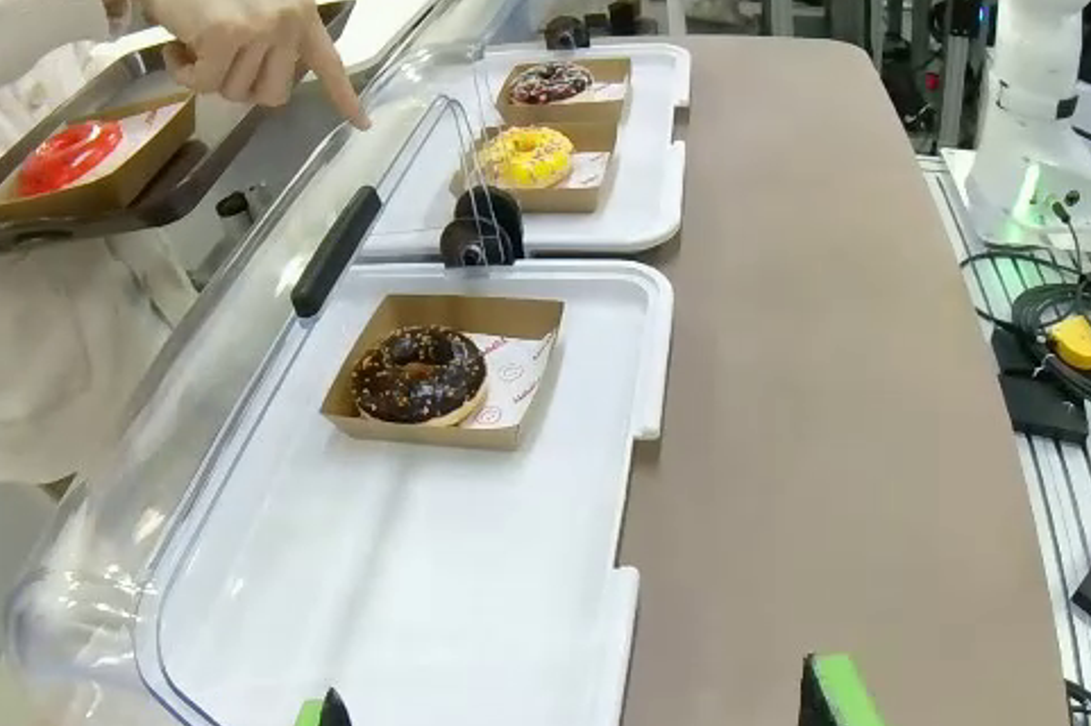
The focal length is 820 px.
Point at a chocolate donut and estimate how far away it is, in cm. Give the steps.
Position in the image: (420, 375)
Endpoints: (352, 376), (484, 376)
Span in pixels = 484 - 352 = 132 px
Actual span: about 9.0 cm
Distance = focal length * actual span / span in pixels = 820 * 9.0 / 132 = 55.9 cm
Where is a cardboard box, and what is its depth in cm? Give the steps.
Position in the image: (520, 318)
Endpoints: (344, 363), (550, 377)
Span in pixels = sqrt((550 - 344)^2 + (377 - 363)^2) = 206 px
Actual span: about 14.6 cm
Distance = focal length * actual span / span in pixels = 820 * 14.6 / 206 = 58.1 cm
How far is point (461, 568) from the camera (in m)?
0.475
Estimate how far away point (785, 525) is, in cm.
46.7
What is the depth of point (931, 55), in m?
2.375
